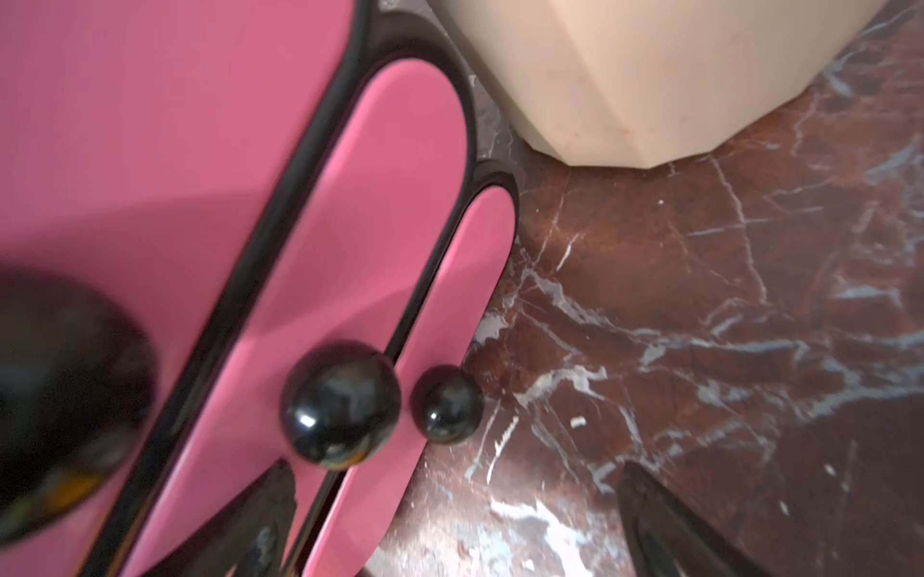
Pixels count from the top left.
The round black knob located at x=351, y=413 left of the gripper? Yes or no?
Yes.
